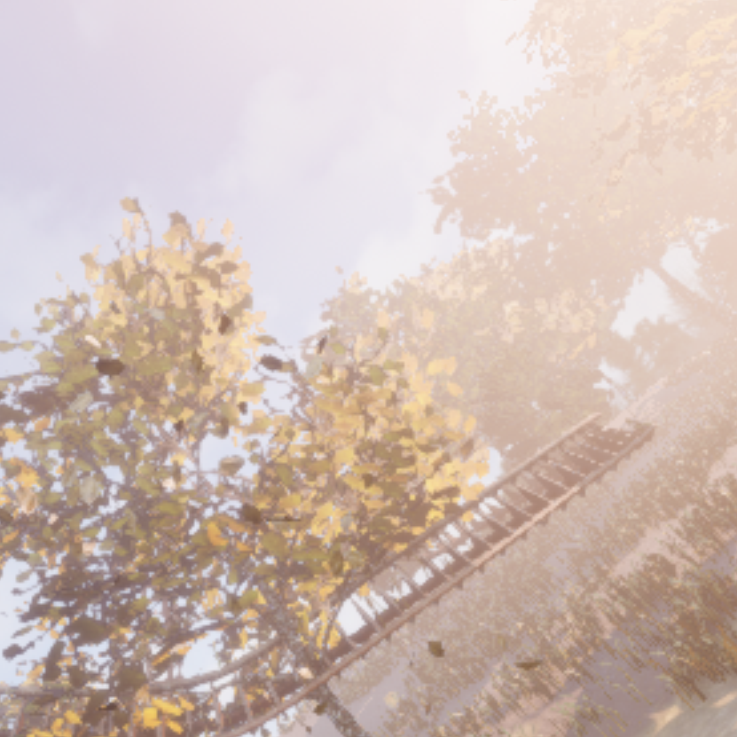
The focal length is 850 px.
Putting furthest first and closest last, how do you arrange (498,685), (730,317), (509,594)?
(730,317), (509,594), (498,685)

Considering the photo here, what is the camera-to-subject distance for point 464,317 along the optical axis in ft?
227

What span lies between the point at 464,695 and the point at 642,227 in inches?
1883

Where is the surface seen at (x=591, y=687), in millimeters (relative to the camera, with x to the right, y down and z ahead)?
(6894, 10092, 26269)

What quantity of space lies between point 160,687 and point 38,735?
11.6ft

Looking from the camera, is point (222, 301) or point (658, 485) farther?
point (658, 485)

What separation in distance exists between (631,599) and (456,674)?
15856 mm

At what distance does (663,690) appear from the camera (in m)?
21.8

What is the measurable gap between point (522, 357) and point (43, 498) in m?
38.7

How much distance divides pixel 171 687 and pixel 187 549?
7376 millimetres

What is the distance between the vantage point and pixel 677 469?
42732 mm

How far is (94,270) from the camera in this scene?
27.8m

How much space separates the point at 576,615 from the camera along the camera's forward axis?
3488cm

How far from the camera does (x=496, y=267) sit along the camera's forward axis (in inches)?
3140

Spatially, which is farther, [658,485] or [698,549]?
[658,485]

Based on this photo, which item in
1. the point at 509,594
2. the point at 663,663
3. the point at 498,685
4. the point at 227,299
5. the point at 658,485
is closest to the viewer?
the point at 663,663

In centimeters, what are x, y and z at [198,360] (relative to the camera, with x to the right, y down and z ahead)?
(-210, -5, 1027)

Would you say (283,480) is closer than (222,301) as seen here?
Yes

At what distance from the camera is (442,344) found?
69325 millimetres

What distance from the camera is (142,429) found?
24.1 meters

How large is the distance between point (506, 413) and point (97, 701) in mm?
39926

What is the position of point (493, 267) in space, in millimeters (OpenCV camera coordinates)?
(11025, -8702, 79812)

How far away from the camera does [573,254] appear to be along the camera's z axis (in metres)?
75.6
